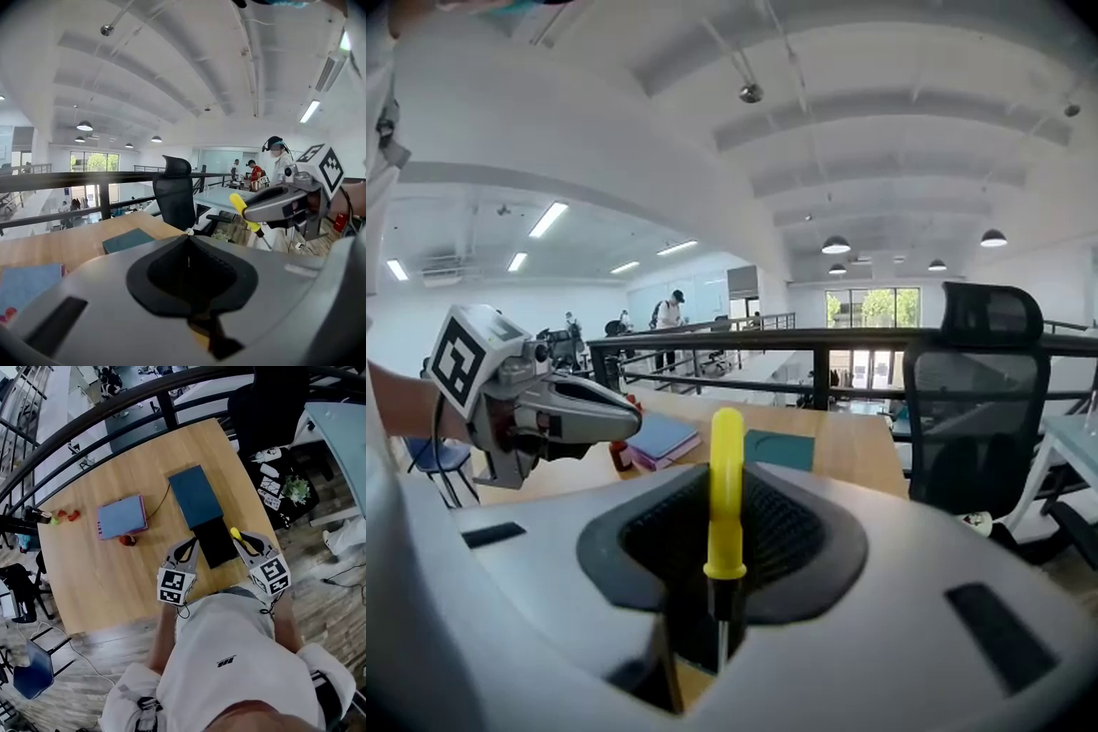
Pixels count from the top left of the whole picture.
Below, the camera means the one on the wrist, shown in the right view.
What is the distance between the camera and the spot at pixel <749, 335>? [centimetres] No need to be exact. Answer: 86 centimetres
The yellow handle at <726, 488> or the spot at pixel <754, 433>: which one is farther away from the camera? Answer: the spot at pixel <754, 433>
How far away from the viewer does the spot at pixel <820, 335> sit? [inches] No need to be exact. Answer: 29 inches
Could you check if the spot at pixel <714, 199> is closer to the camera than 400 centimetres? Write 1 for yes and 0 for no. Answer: 1
